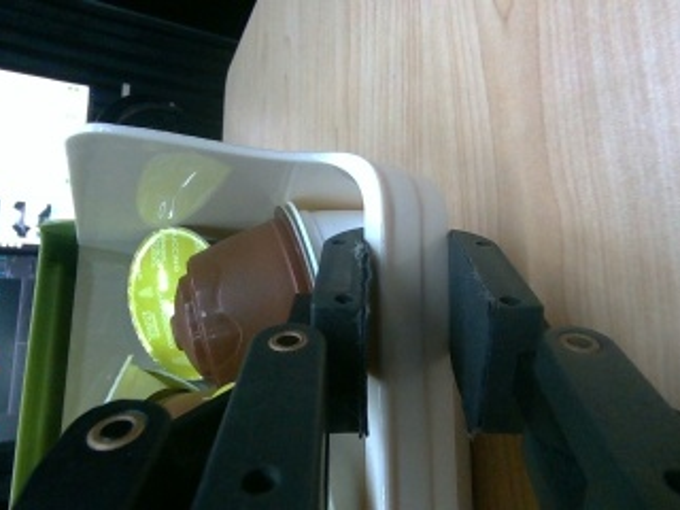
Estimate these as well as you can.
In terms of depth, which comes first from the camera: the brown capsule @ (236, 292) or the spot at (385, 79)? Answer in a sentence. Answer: Out of the brown capsule @ (236, 292) and the spot at (385, 79), closest to the camera is the brown capsule @ (236, 292).
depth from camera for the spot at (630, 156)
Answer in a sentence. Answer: Seen from the camera, the spot at (630, 156) lies at a depth of 10.3 cm.
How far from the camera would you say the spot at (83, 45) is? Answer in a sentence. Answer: From where the picture was taken, the spot at (83, 45) is about 179.0 cm away.
